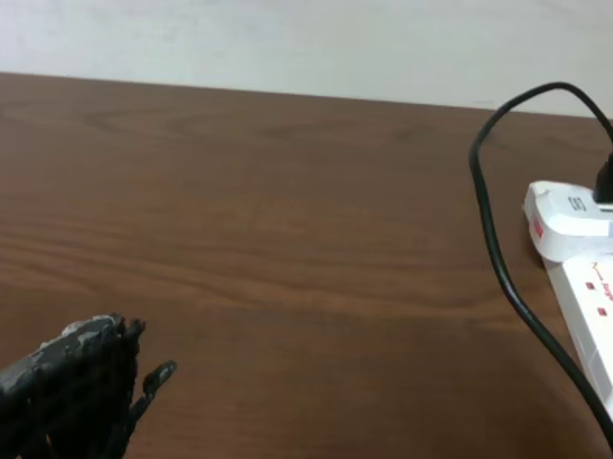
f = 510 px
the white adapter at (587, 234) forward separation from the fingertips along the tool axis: 21 cm.
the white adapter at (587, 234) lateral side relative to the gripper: Right.
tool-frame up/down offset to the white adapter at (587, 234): Down: 10 cm.
